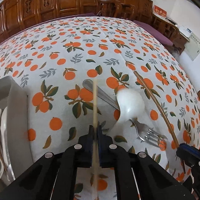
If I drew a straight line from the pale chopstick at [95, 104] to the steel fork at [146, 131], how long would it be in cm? Somewhere around 9.8 centimetres.
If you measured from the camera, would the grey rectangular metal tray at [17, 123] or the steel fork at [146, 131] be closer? The closer one is the grey rectangular metal tray.
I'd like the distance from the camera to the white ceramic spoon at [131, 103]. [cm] Roughly 13.7 centimetres.
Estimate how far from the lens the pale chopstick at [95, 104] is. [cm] It's about 15.0 centimetres away.
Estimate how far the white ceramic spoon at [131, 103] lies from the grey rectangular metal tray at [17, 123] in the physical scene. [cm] 17.0 centimetres or so.
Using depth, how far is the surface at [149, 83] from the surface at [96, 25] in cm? roughly 34.0 centimetres
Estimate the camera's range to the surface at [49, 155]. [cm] Close to 6.0 centimetres.
